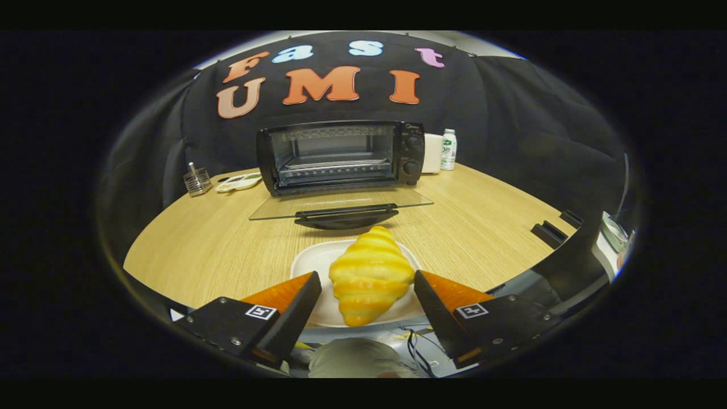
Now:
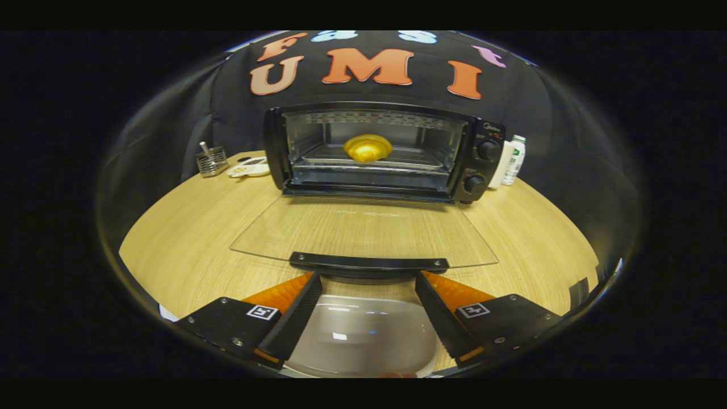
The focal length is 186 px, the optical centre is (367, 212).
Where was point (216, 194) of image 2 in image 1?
[210, 206]
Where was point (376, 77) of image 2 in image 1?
[328, 95]
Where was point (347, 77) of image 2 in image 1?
[304, 97]
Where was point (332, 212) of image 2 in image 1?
[313, 201]
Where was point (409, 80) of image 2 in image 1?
[356, 95]
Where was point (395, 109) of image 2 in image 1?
[347, 124]
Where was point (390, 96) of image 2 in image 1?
[341, 111]
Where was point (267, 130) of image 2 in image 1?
[258, 146]
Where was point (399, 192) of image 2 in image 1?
[358, 182]
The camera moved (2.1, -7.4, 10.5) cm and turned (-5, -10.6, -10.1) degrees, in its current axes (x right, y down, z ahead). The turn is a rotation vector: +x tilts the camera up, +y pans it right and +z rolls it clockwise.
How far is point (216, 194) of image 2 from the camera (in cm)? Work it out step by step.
Match in image 1: (210, 206)
Lens distortion: too large to triangulate
Depth by eye ≈ 32.9 cm
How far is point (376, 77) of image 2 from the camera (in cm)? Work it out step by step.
Match in image 1: (328, 95)
Lens distortion: too large to triangulate
Depth by eye ≈ 55.1 cm
